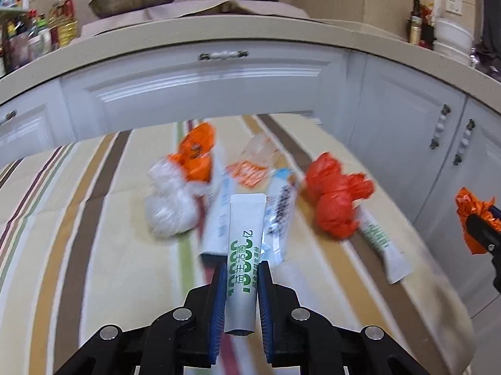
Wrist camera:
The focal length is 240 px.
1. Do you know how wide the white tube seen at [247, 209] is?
1.6 cm
